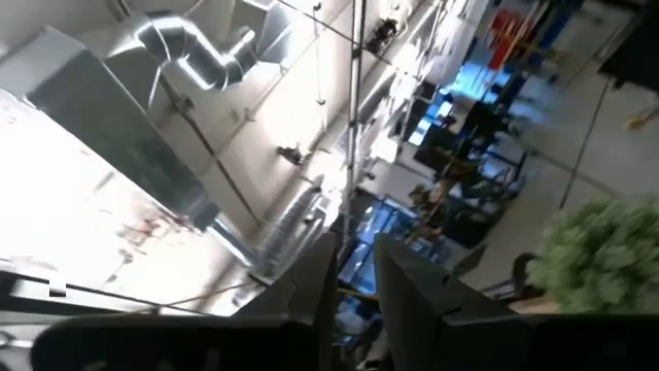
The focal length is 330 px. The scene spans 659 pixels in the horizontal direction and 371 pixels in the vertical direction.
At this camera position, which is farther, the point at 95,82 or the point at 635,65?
the point at 635,65

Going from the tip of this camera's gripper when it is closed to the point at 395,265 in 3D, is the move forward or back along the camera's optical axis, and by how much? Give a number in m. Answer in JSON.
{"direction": "back", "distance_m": 0.024}

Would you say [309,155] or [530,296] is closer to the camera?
[530,296]

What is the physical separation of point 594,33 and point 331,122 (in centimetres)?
374.2

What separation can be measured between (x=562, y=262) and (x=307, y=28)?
3.470 metres

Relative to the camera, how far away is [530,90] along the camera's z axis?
490.4cm

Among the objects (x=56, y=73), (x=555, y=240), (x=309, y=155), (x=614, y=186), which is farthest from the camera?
(x=309, y=155)

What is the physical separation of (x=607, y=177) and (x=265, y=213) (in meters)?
3.838

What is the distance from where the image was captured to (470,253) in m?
4.944

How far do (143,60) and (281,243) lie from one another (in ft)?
12.027

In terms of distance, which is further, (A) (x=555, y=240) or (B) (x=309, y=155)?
(B) (x=309, y=155)

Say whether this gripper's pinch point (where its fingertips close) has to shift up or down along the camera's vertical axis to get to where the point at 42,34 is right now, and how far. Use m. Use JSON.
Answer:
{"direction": "up", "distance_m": 0.768}

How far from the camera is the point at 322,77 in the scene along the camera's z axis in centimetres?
407.5

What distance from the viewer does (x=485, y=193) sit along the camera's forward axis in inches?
197.31

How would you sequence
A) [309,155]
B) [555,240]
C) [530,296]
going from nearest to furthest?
1. [555,240]
2. [530,296]
3. [309,155]

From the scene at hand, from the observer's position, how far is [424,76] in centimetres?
523.5

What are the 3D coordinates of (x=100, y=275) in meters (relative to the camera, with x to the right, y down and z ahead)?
(-1.850, 0.713, 2.703)

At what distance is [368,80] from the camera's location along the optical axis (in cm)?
472.0

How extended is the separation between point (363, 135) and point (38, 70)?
4106mm

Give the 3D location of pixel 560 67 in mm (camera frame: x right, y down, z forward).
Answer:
(3445, -1777, 4844)

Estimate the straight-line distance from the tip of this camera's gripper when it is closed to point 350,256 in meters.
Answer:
5.493

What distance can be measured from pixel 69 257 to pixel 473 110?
499.4 centimetres

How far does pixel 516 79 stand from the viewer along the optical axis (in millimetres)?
4948

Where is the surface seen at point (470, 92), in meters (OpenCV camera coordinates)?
(2.189, -1.465, 5.049)

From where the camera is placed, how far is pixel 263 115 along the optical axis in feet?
11.871

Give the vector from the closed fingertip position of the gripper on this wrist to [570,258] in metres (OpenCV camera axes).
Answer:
(0.229, 0.050, 0.214)

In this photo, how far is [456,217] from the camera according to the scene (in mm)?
5049
